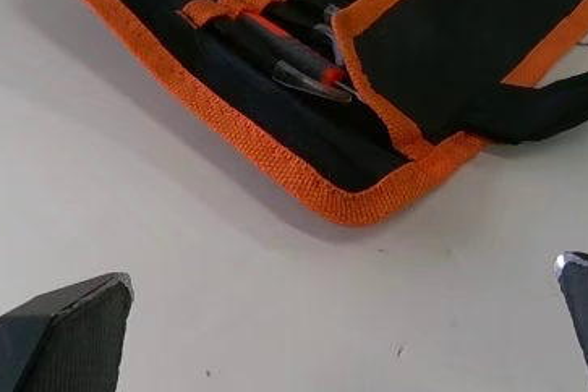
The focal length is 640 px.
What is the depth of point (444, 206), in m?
0.178
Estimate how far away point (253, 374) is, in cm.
14.4
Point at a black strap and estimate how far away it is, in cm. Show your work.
Location: (556, 101)
Endpoints: (542, 86), (550, 136)
Size in the image = sqrt((550 - 542)**2 + (136 - 86)**2) = 51 px
True size ~ 1.6 cm
Depth = focal length * true size / size in the image = 640 * 1.6 / 51 = 20.1 cm
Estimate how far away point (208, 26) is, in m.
0.210
